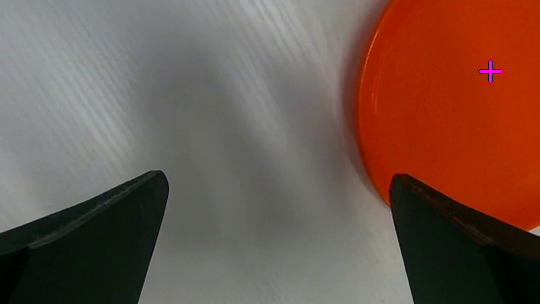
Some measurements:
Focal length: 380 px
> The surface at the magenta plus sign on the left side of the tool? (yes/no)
No.
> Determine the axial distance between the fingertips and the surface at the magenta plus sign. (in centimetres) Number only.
6.2
